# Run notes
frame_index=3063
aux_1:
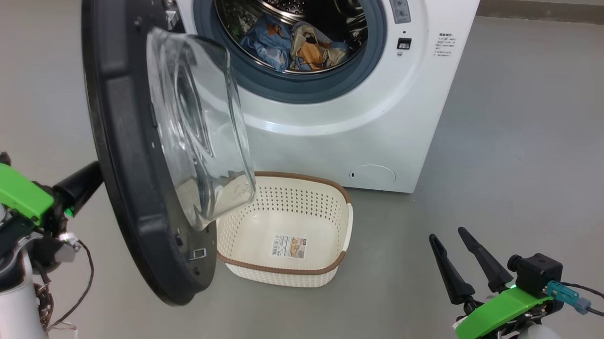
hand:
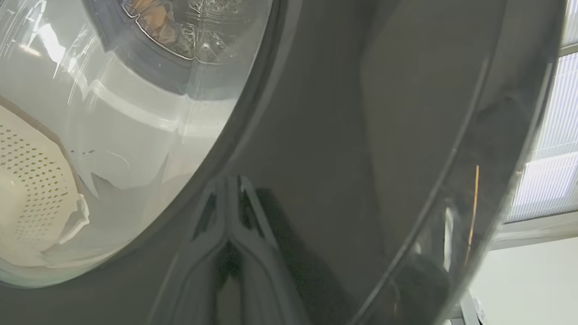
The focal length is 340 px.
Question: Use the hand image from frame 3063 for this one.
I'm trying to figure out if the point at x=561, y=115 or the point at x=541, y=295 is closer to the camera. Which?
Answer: point at x=561, y=115

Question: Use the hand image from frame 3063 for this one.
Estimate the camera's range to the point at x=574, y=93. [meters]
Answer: 1.54

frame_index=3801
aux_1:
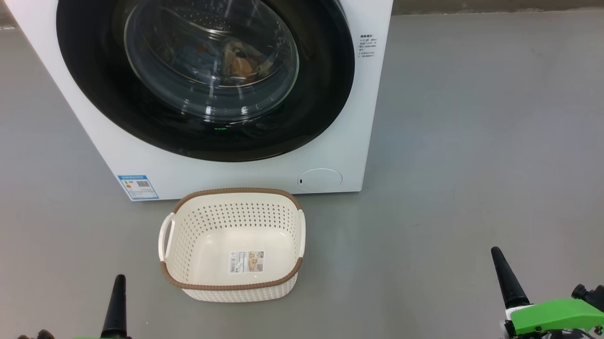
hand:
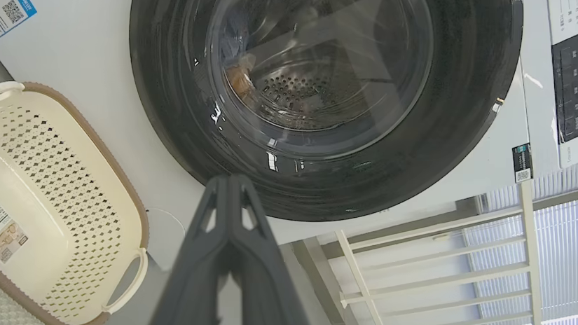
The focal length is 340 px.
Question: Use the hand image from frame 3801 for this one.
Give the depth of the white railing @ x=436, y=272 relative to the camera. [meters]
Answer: 1.55

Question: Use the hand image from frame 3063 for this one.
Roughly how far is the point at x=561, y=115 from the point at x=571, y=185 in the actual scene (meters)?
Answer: 0.56

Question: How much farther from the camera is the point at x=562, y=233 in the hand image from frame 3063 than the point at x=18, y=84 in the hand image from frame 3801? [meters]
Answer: 1.72

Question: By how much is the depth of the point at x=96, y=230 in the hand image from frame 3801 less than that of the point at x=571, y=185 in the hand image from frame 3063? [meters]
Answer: 1.49

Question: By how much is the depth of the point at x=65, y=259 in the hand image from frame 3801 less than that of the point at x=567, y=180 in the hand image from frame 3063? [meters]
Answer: 1.47

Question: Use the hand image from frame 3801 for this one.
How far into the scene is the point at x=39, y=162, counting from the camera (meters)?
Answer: 0.44

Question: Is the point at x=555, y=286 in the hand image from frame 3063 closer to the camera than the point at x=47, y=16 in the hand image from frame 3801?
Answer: No.

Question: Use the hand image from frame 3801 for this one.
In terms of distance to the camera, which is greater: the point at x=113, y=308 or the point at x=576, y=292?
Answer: point at x=576, y=292

